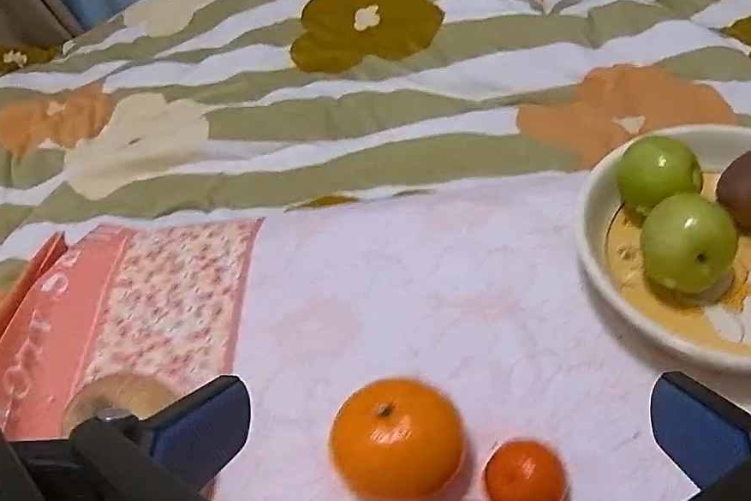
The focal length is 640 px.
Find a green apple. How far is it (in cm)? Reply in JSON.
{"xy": [686, 234], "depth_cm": 32.1}
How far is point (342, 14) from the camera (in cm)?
100.8
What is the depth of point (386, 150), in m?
0.786
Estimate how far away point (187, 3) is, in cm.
115.9
